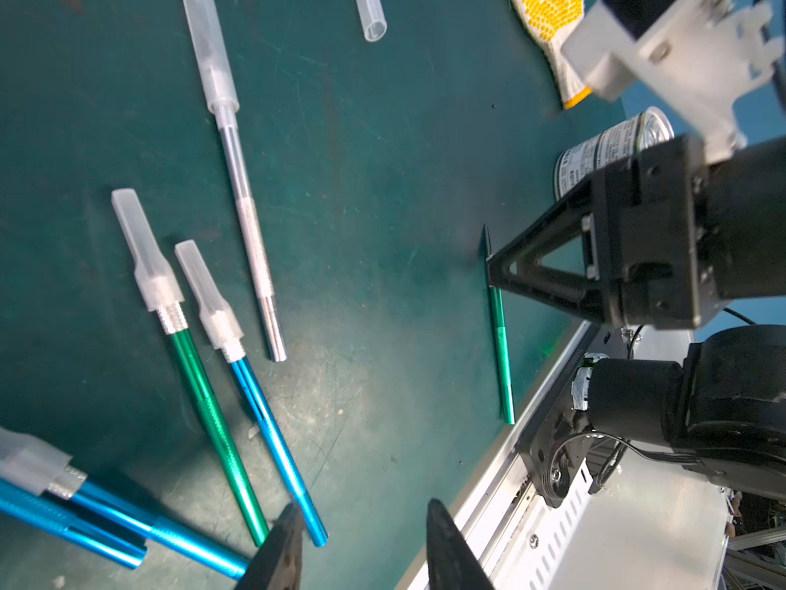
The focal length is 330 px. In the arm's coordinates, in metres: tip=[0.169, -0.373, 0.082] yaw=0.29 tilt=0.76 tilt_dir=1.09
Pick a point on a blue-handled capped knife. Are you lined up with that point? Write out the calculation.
Blue-handled capped knife: pixel (270, 438)
Going straight down, the gripper lands at: (287, 440)
Gap right in the picture ~ -0.008 m
Gap up in the picture ~ 0.002 m
Picture right, in the arm's axes = (cos(yaw), sin(yaw)) = (cos(0.29), sin(0.29)) = (0.958, 0.286)
Picture up, in the arm's axes = (-sin(yaw), cos(yaw)) = (-0.286, 0.958)
Move = gap right * picture right + gap up * picture up = -0.008 * (0.958, 0.286) + 0.002 * (-0.286, 0.958) = (-0.008, 0.000) m
Target = tip + move = (0.169, -0.373) + (-0.008, 0.000) = (0.161, -0.373) m
Length of the move = sqrt((-0.008)**2 + 0.000**2) = 0.008 m
Lined up (within 0.02 m)? 0.008 < 0.02, so yes
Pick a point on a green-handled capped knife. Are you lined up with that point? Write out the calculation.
Green-handled capped knife: pixel (204, 404)
Going straight down, the gripper lands at: (287, 440)
Gap right in the picture ~ -0.034 m
Gap up in the picture ~ 0.019 m
Picture right, in the arm's axes = (cos(yaw), sin(yaw)) = (cos(0.29), sin(0.29)) = (0.958, 0.286)
Picture up, in the arm's axes = (-sin(yaw), cos(yaw)) = (-0.286, 0.958)
Move = gap right * picture right + gap up * picture up = -0.034 * (0.958, 0.286) + 0.019 * (-0.286, 0.958) = (-0.038, 0.008) m
Target = tip + move = (0.169, -0.373) + (-0.038, 0.008) = (0.131, -0.365) m
Length of the move = sqrt((-0.038)**2 + 0.008**2) = 0.039 m
Lined up (within 0.02 m)? 0.039 >= 0.02, so no
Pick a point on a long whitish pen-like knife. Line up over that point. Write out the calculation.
Long whitish pen-like knife: pixel (238, 178)
Going straight down, the gripper lands at: (287, 440)
Gap right in the picture ~ -0.023 m
Gap up in the picture ~ 0.106 m
Picture right, in the arm's axes = (cos(yaw), sin(yaw)) = (cos(0.29), sin(0.29)) = (0.958, 0.286)
Picture up, in the arm's axes = (-sin(yaw), cos(yaw)) = (-0.286, 0.958)
Move = gap right * picture right + gap up * picture up = -0.023 * (0.958, 0.286) + 0.106 * (-0.286, 0.958) = (-0.052, 0.095) m
Target = tip + move = (0.169, -0.373) + (-0.052, 0.095) = (0.117, -0.278) m
Length of the move = sqrt((-0.052)**2 + 0.095**2) = 0.108 m
Lined up already (within 0.02 m)? 0.108 >= 0.02, so no
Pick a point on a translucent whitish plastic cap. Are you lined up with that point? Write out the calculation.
Translucent whitish plastic cap: pixel (147, 256)
Going straight down, the gripper lands at: (287, 440)
Gap right in the picture ~ -0.054 m
Gap up in the picture ~ 0.071 m
Picture right, in the arm's axes = (cos(yaw), sin(yaw)) = (cos(0.29), sin(0.29)) = (0.958, 0.286)
Picture up, in the arm's axes = (-sin(yaw), cos(yaw)) = (-0.286, 0.958)
Move = gap right * picture right + gap up * picture up = -0.054 * (0.958, 0.286) + 0.071 * (-0.286, 0.958) = (-0.072, 0.053) m
Target = tip + move = (0.169, -0.373) + (-0.072, 0.053) = (0.097, -0.320) m
Length of the move = sqrt((-0.072)**2 + 0.053**2) = 0.089 m
Lined up (within 0.02 m)? 0.089 >= 0.02, so no
